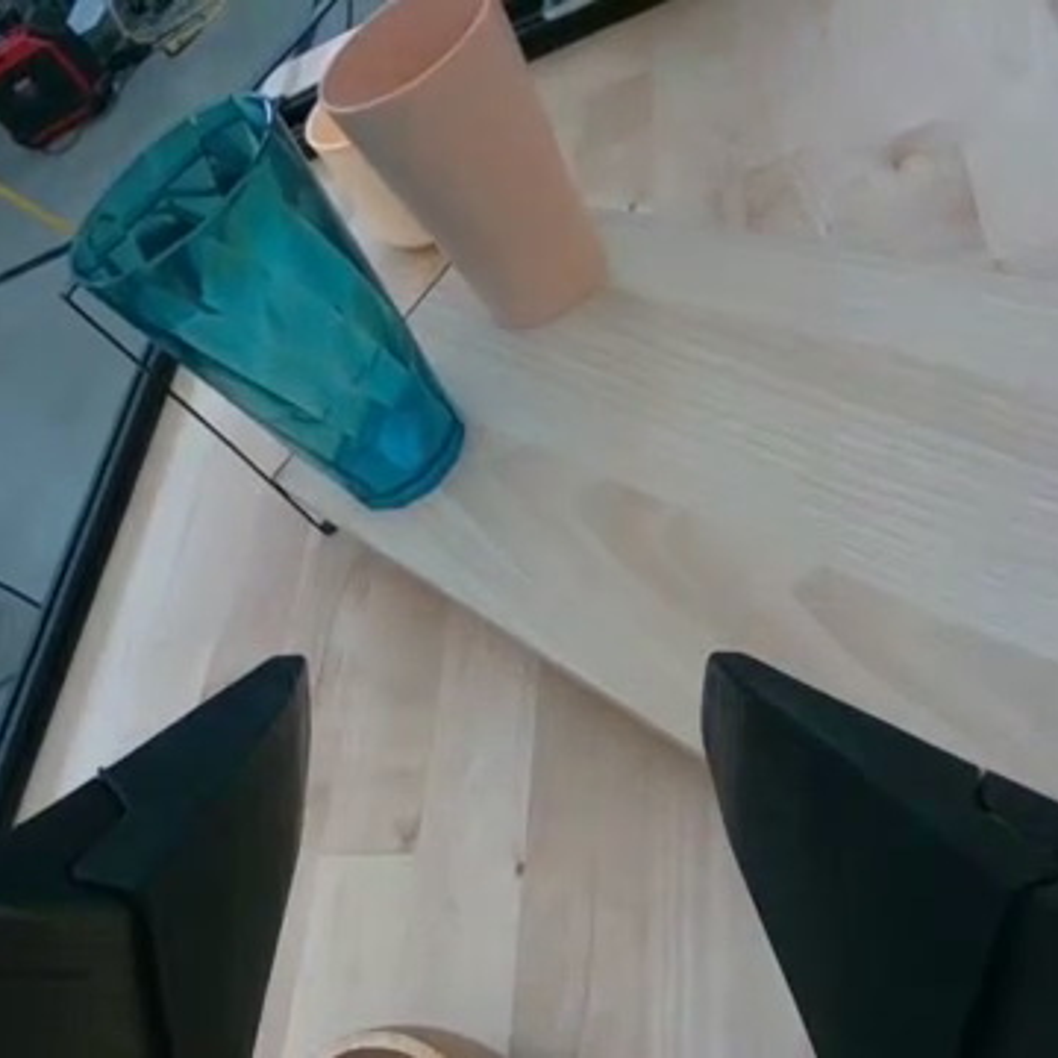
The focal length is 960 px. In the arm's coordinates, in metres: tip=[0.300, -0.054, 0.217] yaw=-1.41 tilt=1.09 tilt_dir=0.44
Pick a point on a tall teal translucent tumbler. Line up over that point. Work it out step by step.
Tall teal translucent tumbler: at (218, 254)
Going straight down, the gripper lands at: (802, 1018)
Gap right in the image: about -0.104 m
Gap up in the image: about 0.201 m
Image right, in the arm's axes = (cos(yaw), sin(yaw)) = (cos(-1.41), sin(-1.41)) = (0.160, -0.987)
Image up, in the arm's axes = (-sin(yaw), cos(yaw)) = (0.987, 0.160)
Move = gap right * image right + gap up * image up = -0.104 * (0.160, -0.987) + 0.201 * (0.987, 0.160) = (0.182, 0.135) m
Goal = tip + move = (0.300, -0.054) + (0.182, 0.135) = (0.482, 0.081) m
Distance to move = sqrt(0.182^2 + 0.135^2) = 0.227 m
Lined up before the move (within 0.02 m)? 0.227 >= 0.02, so no
